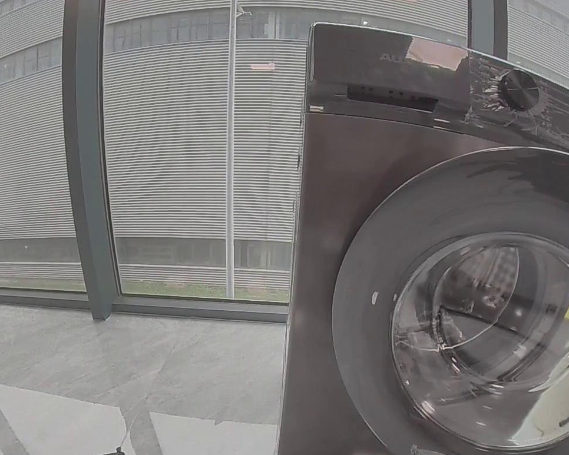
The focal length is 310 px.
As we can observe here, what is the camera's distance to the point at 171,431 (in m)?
0.629

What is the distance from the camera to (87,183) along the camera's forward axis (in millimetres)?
1051

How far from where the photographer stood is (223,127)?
1.121 meters

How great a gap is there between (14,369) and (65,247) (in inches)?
23.39

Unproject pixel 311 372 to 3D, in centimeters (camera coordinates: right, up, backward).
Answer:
(5.0, -24.5, -48.5)

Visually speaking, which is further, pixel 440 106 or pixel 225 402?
pixel 225 402

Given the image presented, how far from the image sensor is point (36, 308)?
1173mm

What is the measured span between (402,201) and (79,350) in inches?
44.69

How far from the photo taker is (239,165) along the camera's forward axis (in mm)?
1152

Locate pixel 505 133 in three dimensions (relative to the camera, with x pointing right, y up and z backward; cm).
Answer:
(30.6, 14.5, -38.4)

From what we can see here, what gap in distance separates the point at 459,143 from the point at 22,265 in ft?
5.722

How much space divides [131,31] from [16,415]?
1.369m

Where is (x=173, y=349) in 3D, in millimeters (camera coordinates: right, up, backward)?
(-394, -422, -980)

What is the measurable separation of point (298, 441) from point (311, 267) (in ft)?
1.263

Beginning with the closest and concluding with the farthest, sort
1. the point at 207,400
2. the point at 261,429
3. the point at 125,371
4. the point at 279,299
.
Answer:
the point at 261,429, the point at 207,400, the point at 125,371, the point at 279,299

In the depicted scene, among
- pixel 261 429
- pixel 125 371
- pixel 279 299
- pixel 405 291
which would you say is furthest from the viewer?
pixel 279 299

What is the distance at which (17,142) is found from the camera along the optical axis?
1082mm

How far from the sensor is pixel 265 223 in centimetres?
120.1

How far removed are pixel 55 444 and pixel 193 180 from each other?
38.69 inches

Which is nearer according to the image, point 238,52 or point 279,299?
point 238,52

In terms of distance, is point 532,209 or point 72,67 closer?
point 532,209

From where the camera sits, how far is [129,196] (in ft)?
3.859

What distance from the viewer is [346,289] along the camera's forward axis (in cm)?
41.6
